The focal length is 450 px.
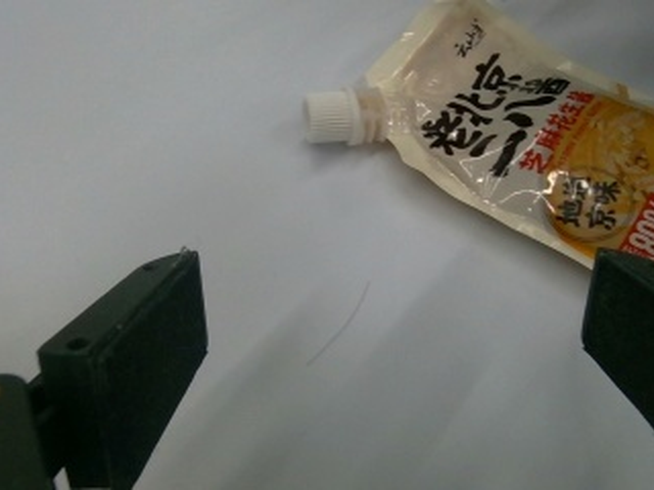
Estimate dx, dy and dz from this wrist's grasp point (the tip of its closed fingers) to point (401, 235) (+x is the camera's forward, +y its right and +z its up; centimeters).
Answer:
(3.3, 1.0, 1.1)

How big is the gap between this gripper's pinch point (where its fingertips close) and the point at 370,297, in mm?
24

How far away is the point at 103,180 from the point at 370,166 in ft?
0.316

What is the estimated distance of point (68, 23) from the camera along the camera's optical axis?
0.695 feet

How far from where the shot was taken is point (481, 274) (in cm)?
13.7

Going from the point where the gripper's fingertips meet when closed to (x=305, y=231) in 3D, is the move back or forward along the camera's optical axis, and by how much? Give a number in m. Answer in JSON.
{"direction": "forward", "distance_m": 0.035}

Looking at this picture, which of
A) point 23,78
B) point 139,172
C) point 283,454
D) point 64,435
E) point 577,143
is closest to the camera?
point 64,435

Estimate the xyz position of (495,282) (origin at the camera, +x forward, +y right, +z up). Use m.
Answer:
(0.135, 0.052, -0.012)

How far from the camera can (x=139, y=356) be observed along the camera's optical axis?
2.75 inches

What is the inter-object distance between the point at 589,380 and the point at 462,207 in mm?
65

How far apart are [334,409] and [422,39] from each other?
0.472 feet

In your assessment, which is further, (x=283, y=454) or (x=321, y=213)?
(x=321, y=213)

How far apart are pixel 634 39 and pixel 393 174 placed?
0.136m

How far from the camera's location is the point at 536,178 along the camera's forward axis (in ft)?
0.459

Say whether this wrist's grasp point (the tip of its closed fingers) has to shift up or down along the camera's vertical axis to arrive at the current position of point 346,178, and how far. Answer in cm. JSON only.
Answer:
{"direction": "up", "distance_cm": 3.1}

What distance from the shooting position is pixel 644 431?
111 millimetres

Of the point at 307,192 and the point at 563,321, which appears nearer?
the point at 563,321

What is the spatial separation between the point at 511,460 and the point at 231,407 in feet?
0.243

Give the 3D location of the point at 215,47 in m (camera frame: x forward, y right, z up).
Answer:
(0.198, -0.049, 0.087)

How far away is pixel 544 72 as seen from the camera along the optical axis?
17.3 cm

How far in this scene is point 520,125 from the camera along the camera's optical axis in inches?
5.93

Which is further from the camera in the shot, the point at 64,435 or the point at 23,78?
the point at 23,78

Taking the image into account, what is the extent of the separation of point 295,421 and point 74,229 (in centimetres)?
9.9

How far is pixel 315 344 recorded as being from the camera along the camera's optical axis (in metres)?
0.128

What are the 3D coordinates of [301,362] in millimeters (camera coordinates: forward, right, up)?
(126, -7, -33)

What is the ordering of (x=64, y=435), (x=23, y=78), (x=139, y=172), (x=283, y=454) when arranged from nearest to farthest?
1. (x=64, y=435)
2. (x=283, y=454)
3. (x=139, y=172)
4. (x=23, y=78)

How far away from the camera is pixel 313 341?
0.422ft
